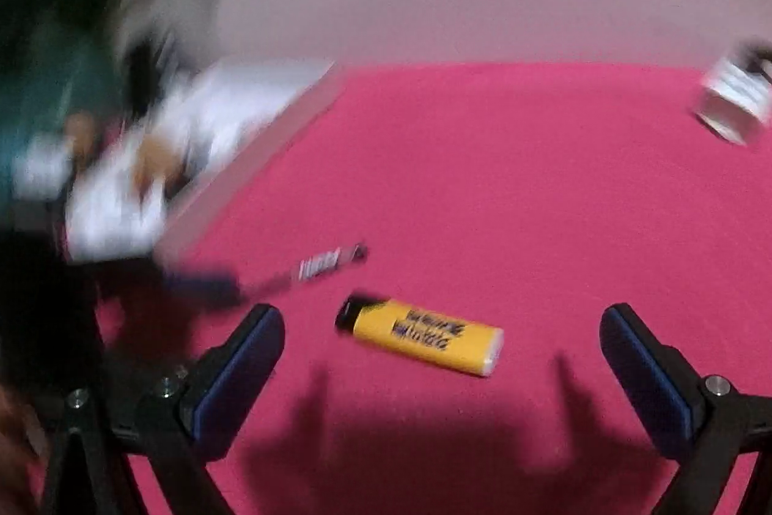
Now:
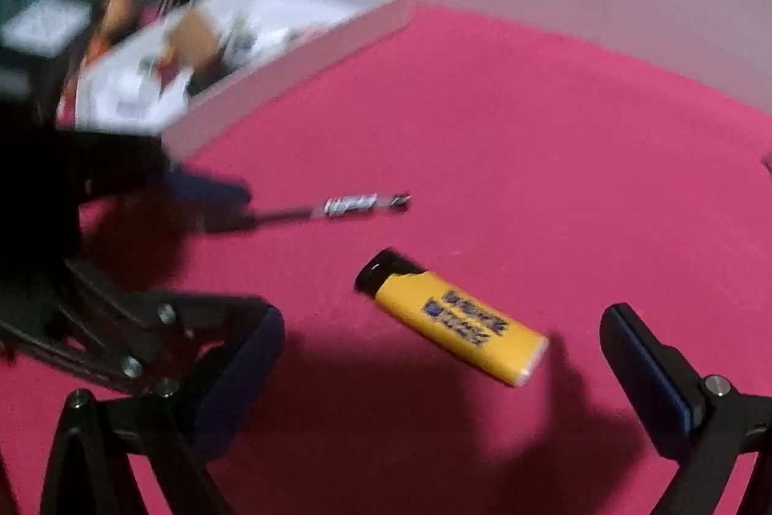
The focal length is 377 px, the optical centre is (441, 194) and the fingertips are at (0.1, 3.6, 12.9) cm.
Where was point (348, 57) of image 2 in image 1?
[294, 137]
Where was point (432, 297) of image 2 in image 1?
[398, 319]
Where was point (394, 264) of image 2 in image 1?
[362, 300]
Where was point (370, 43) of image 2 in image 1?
[311, 120]
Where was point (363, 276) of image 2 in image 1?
[340, 317]
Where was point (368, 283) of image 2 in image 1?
[345, 322]
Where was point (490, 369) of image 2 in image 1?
[457, 366]
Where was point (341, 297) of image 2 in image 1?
[327, 341]
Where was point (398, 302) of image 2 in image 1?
[372, 331]
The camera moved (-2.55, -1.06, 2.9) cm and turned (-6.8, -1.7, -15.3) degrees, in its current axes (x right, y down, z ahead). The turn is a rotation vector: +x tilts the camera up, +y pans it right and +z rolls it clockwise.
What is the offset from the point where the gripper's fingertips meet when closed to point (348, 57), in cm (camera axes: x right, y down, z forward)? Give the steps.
In image 1: (294, 137)
Lens distortion: too large to triangulate
Depth ~ 30.1 cm
Right of the camera ~ -8.0 cm
Down from the camera ~ -11.8 cm
Offset = (right, down, depth) - fingertips = (-8.0, -11.8, 30.1) - (0.1, 3.6, 12.9) = (-8.1, -15.4, 17.2) cm
Between the fingers? no
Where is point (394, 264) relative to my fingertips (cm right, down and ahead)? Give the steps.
In image 1: (362, 300)
Lens distortion: too large to triangulate
Depth ~ 16.7 cm
Right of the camera = (x - centre x) * depth / focal length = (394 - 441) * 16.7 / 377 = -2.1 cm
Down from the camera = (y - centre y) * depth / focal length = (264 - 194) * 16.7 / 377 = 3.1 cm
Offset = (right, down, depth) - fingertips = (-2.1, 3.1, 16.7) - (0.1, 3.6, 12.9) = (-2.2, -0.5, 3.8) cm
Between the fingers? no
